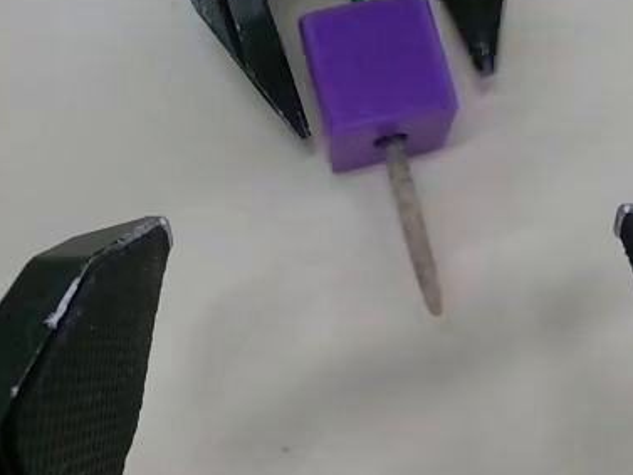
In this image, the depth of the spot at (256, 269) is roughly 153 millimetres.
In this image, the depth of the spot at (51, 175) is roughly 163 millimetres.
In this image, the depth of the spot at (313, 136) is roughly 160 millimetres.
